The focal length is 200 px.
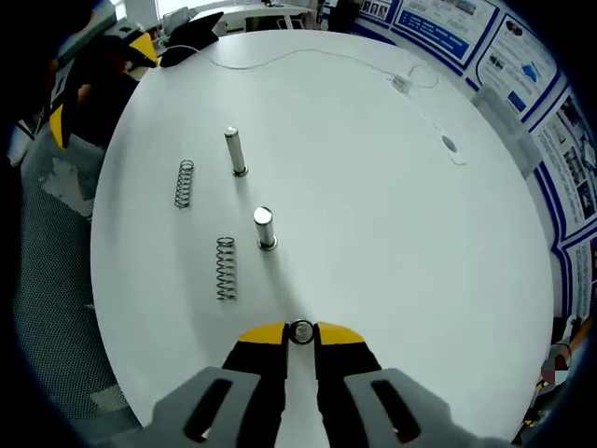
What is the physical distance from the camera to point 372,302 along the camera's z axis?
162 millimetres

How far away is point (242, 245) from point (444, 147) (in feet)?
1.175

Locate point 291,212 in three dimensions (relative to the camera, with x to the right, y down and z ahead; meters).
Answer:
(-0.010, -0.017, 0.182)

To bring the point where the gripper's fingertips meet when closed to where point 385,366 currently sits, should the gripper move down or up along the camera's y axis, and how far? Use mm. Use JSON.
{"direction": "down", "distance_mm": 66}

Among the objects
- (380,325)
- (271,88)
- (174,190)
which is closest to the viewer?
(380,325)

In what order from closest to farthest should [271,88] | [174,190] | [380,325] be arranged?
[380,325], [174,190], [271,88]

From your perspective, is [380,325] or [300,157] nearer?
[380,325]

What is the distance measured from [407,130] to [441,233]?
176mm

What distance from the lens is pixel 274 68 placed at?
28.1 cm

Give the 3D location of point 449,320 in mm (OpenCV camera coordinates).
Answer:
(168, 103, 161)

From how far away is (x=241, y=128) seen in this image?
8.38 inches

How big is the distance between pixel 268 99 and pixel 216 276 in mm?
248

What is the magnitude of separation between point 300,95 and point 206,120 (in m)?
0.144

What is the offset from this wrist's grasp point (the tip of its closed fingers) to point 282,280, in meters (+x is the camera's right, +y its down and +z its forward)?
(-0.021, -0.020, 0.035)

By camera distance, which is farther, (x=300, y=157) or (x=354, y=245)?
(x=300, y=157)

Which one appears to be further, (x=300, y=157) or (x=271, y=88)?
(x=271, y=88)

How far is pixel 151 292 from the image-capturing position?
0.139 m

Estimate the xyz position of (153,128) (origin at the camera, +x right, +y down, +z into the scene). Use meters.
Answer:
(-0.226, -0.155, 0.205)

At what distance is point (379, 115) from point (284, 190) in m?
0.213

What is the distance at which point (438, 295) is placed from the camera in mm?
171

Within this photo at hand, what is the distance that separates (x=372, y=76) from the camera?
1.049 ft

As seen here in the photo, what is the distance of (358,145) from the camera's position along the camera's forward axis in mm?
224

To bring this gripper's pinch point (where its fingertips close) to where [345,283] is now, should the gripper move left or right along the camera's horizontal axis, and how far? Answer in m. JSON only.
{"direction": "right", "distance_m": 0.034}

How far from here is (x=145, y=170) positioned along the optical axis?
0.590ft

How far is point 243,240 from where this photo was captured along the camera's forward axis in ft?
0.550

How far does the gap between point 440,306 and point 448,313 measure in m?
0.017

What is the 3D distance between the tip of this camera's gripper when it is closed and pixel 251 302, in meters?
0.052
